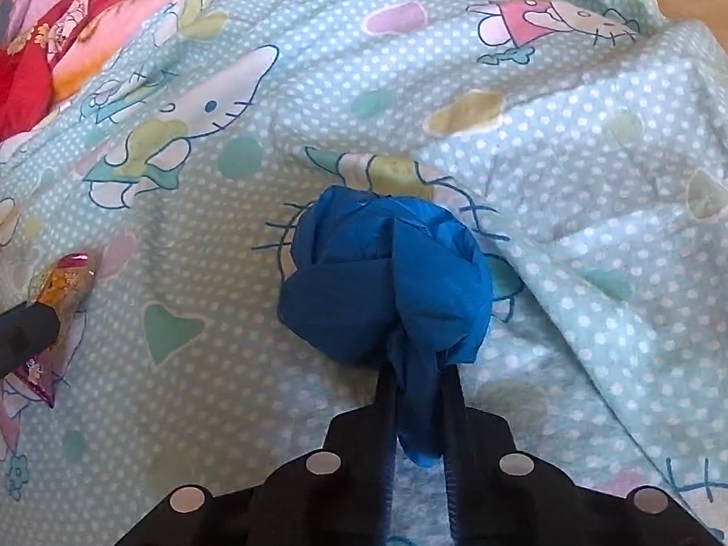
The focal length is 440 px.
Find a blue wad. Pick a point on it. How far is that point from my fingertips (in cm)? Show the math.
Where the fingertips would meet: at (422, 391), depth ≈ 12.9 cm
Blue wad: at (386, 272), depth ≈ 11.6 cm
Forward = object depth − fingertip depth = 11.6 − 12.9 = -1.3 cm
Right of the fingertips ≈ -1.0 cm
Down from the fingertips ≈ -3.6 cm
Total distance = √(forward² + right² + down²) = √((-1.3)² + (-1.0)² + (-3.6)²) = 4.0 cm
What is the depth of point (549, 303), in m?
0.123
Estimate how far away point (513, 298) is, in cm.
13.2
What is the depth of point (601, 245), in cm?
13.8
